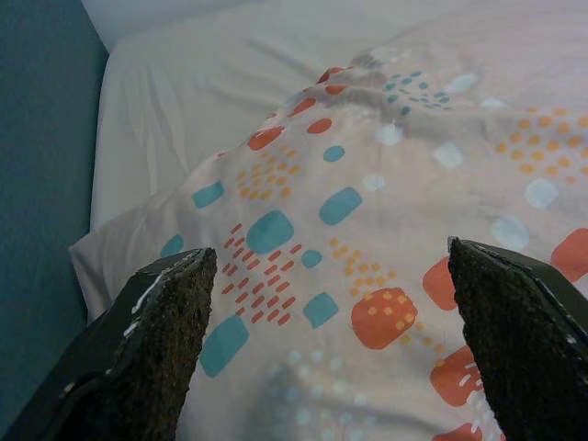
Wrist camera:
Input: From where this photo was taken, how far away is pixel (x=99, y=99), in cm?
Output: 66.1 cm.
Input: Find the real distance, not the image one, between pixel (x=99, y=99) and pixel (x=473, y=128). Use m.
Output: 0.644 m.
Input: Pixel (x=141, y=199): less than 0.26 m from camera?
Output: Nope.
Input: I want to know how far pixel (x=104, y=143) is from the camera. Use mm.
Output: 584 mm.
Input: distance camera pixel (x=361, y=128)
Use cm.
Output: 27.0 cm.
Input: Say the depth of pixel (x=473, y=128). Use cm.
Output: 24.6 cm.
